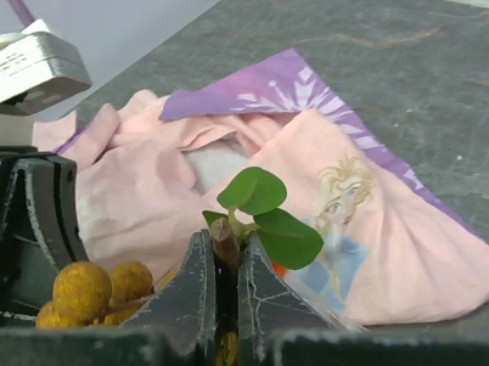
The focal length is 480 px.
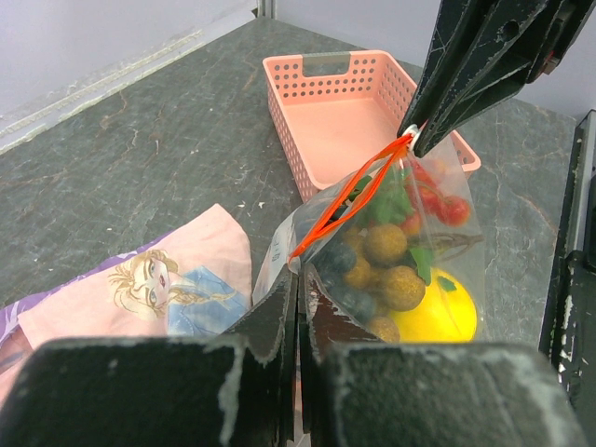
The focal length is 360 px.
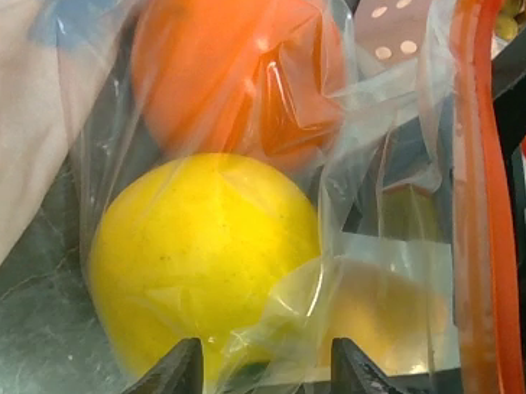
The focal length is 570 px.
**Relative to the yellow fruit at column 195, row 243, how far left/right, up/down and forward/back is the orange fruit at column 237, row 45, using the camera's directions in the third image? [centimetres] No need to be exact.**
right by 1 cm, then up by 7 cm, then forward by 3 cm

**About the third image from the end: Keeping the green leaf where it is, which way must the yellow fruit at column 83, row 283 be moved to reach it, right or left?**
right

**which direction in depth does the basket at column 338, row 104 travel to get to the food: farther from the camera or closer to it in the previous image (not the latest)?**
closer

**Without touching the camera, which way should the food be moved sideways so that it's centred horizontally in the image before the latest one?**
left

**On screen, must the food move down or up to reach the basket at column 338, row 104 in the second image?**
up

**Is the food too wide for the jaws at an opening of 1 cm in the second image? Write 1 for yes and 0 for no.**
1

